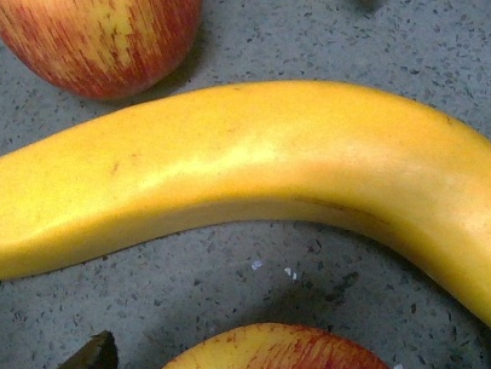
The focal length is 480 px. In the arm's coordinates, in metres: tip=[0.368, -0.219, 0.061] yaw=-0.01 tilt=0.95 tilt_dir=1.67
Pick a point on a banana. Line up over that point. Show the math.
Banana: at (368, 161)
Spot straight below the gripper: (295, 339)
Error right in the picture ≈ 0.020 m
Error up in the picture ≈ 0.044 m
Picture right, in the arm's axes = (cos(yaw), sin(yaw)) = (cos(-0.01), sin(-0.01)) = (1.000, -0.010)
Picture up, in the arm's axes = (-sin(yaw), cos(yaw)) = (0.010, 1.000)
Move = error right × picture right + error up × picture up = 0.020 × (1.000, -0.010) + 0.044 × (0.010, 1.000) = (0.020, 0.044) m
Goal = tip + move = (0.368, -0.219) + (0.020, 0.044) = (0.388, -0.175) m
Length of the move = √(0.020² + 0.044²) = 0.048 m
Lined up to begin with (within 0.02 m)? 0.048 ≥ 0.02, so no
